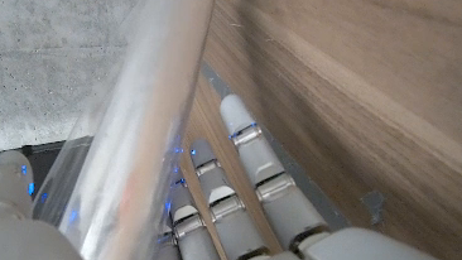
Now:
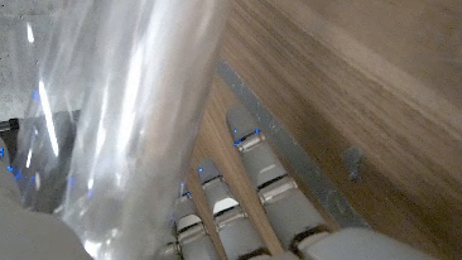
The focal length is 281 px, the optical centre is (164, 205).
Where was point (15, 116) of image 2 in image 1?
[28, 143]
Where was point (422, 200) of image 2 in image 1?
[451, 251]
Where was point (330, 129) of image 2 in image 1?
[348, 171]
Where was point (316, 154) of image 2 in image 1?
[334, 195]
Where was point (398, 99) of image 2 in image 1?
[421, 148]
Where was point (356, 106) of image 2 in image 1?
[376, 151]
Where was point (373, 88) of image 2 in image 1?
[393, 135]
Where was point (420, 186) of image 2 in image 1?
[449, 237]
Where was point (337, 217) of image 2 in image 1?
out of view
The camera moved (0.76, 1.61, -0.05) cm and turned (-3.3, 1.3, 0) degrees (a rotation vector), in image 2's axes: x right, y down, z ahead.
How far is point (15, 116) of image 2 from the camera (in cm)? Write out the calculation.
In image 1: (28, 143)
Lens distortion: small, but non-square pixels can throw off triangulation
Depth by eye ≈ 75.0 cm
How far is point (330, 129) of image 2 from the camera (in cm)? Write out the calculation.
In image 1: (348, 171)
Lens distortion: small, but non-square pixels can throw off triangulation
Depth by eye ≈ 19.8 cm
